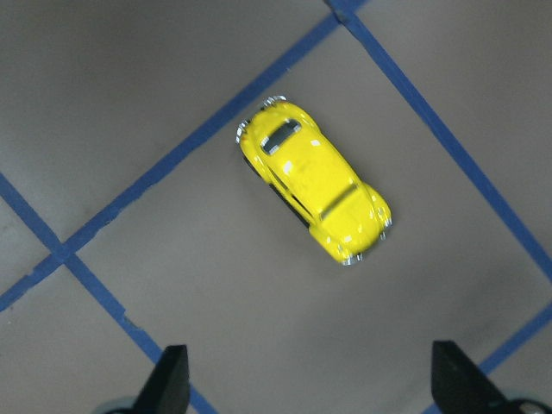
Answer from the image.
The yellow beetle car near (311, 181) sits 102 millimeters from the gripper's fingertips.
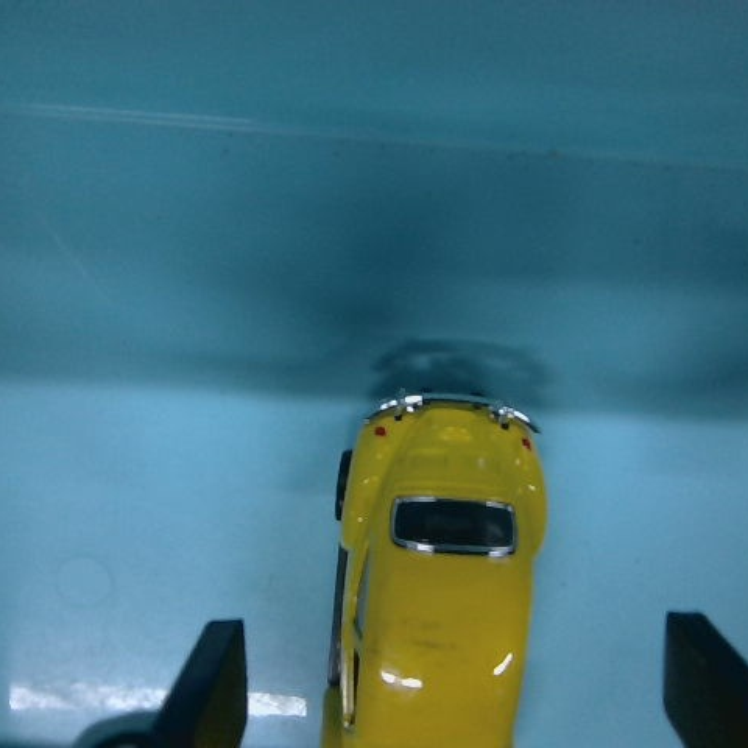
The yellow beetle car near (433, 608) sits 26 millimeters from the gripper's fingertips.
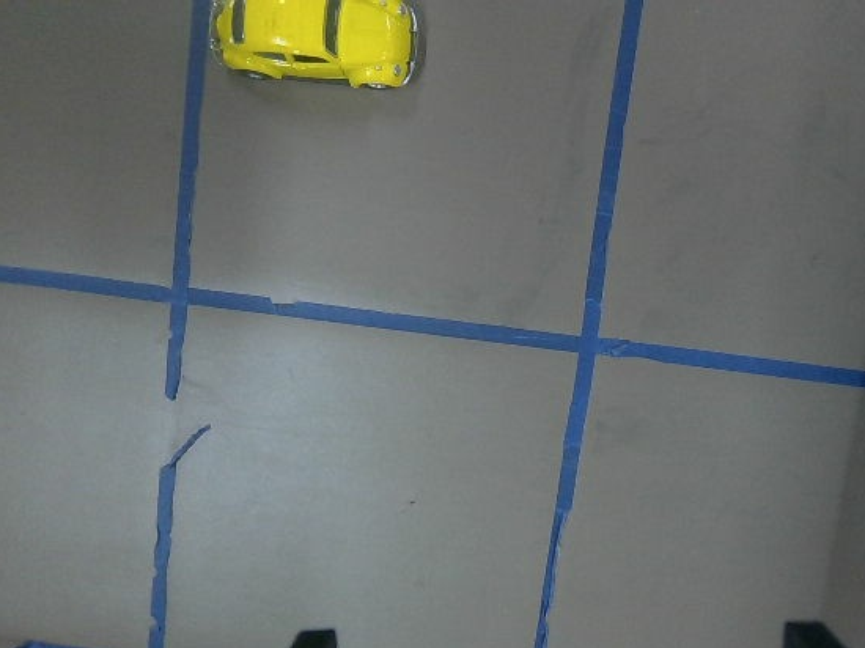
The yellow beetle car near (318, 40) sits 346 millimeters from the gripper's fingertips.
